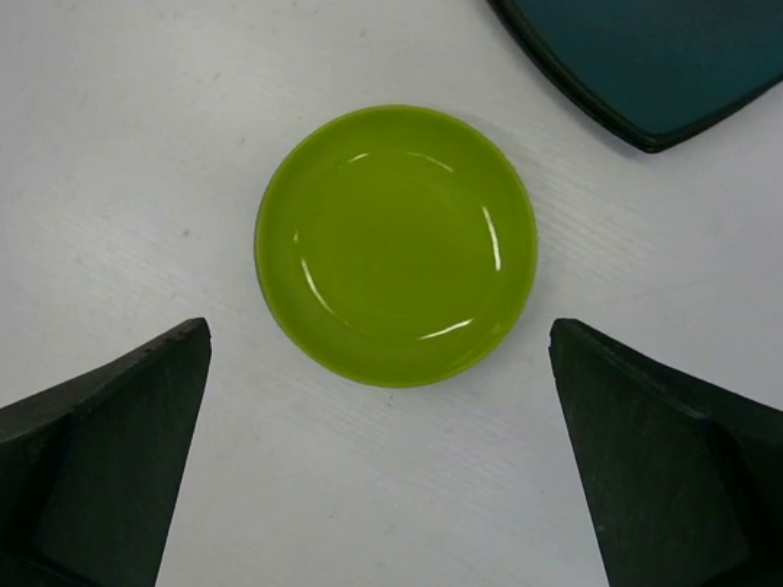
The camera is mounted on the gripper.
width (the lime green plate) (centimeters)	15
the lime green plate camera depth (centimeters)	32
